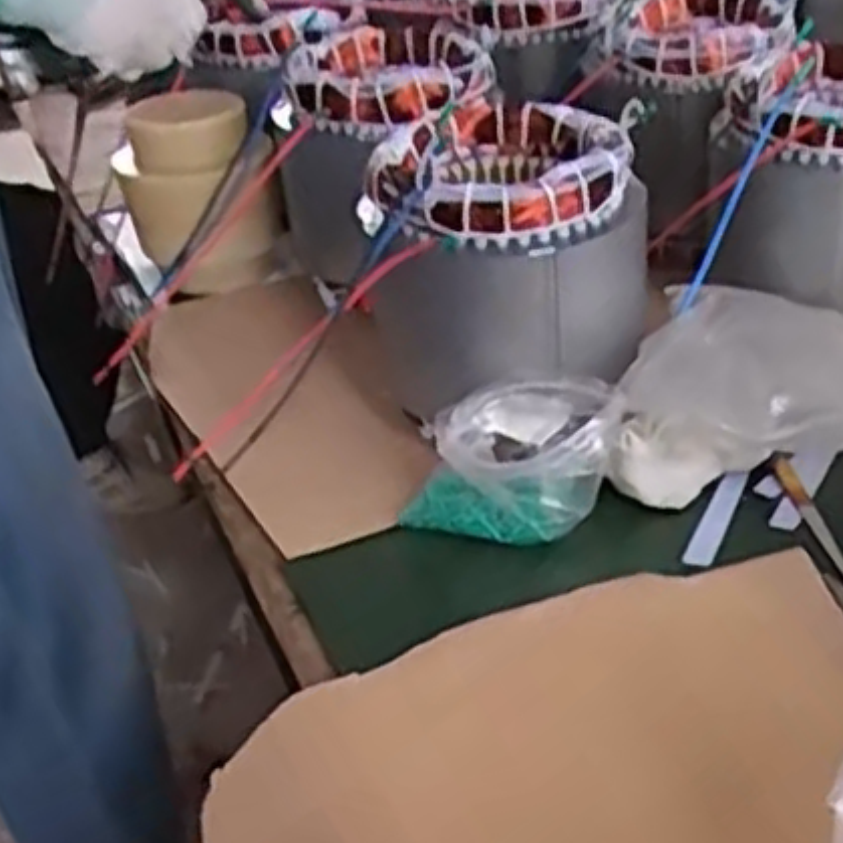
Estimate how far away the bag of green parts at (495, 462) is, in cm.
62.7
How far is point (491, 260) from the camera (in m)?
0.628
